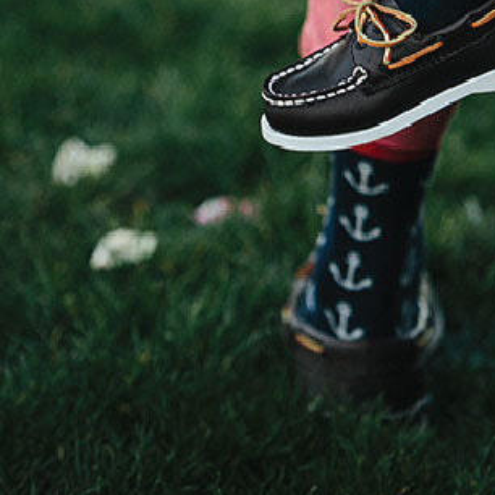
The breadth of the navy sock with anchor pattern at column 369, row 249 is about 0.08 m.
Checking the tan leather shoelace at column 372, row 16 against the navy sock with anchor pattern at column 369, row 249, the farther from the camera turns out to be the navy sock with anchor pattern.
